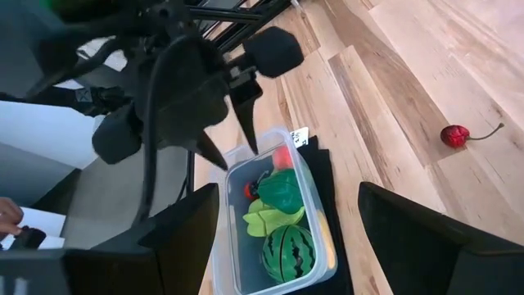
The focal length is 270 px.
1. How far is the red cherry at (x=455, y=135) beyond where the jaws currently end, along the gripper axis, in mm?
150
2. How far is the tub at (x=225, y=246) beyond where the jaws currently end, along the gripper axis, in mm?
158
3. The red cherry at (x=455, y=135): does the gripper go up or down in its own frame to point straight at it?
down
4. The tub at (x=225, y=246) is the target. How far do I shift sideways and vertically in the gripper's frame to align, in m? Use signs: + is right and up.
-0.061, -0.164
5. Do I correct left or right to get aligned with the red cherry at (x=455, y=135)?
right
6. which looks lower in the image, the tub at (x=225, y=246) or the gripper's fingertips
the tub at (x=225, y=246)
